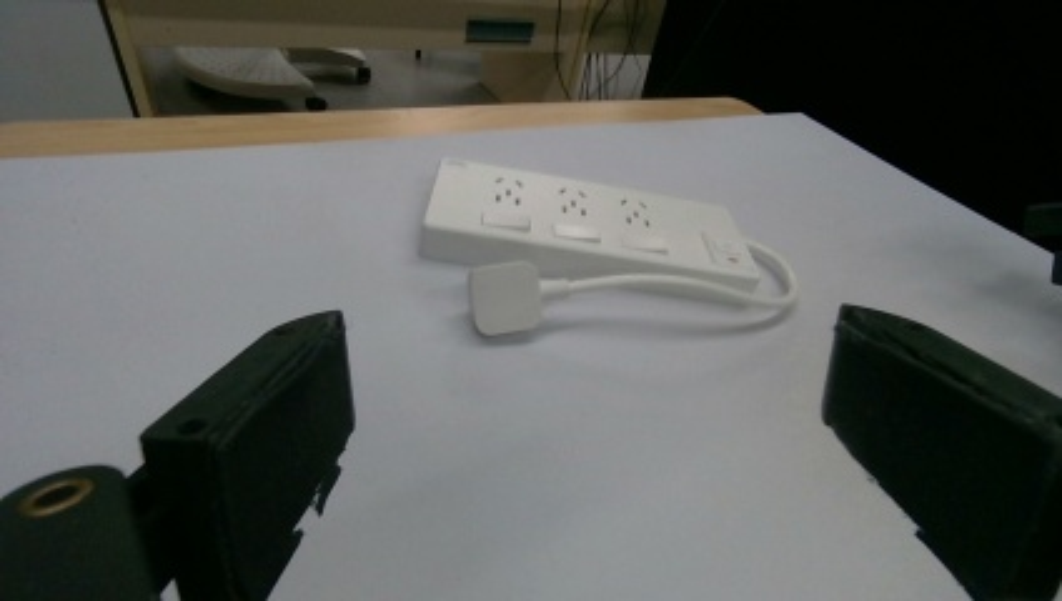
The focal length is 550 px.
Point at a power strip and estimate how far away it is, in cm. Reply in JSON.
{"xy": [584, 229], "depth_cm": 34.0}
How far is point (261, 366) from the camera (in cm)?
7.4
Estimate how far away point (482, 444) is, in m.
0.241
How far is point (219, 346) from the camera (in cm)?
25.5
